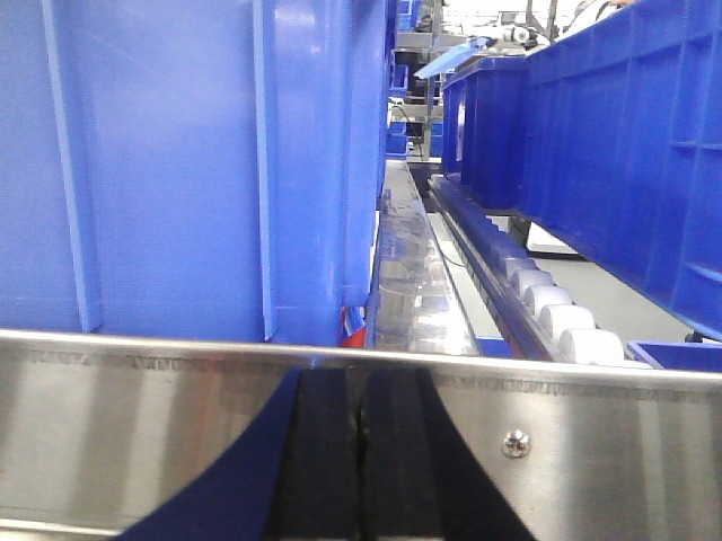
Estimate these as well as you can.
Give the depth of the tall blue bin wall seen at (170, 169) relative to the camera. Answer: Approximately 212 mm.
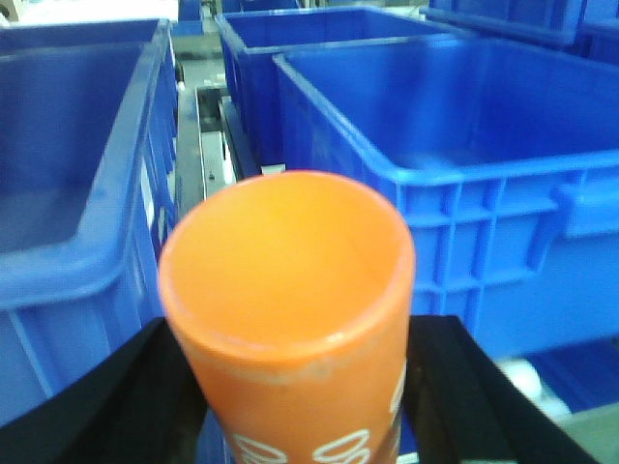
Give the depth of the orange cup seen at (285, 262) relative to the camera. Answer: Approximately 82 mm.
